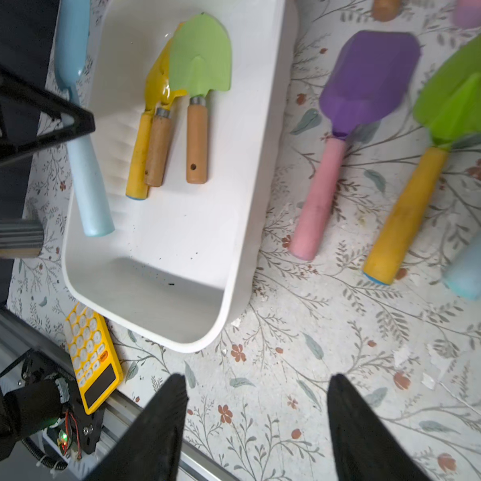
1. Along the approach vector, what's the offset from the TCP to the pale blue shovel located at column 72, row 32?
7.4 in.
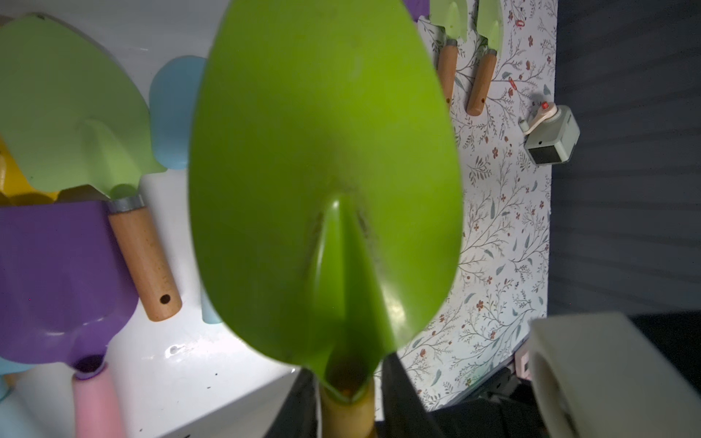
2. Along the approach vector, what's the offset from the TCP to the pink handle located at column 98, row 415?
1.0 in.
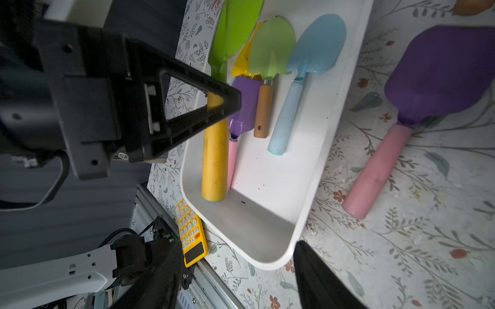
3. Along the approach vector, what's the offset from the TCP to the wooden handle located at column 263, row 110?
8.3 in.
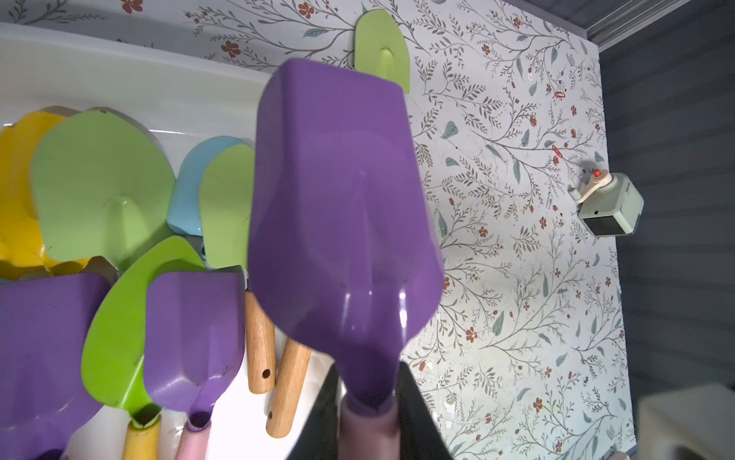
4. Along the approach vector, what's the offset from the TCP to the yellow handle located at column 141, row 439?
1.0 in.
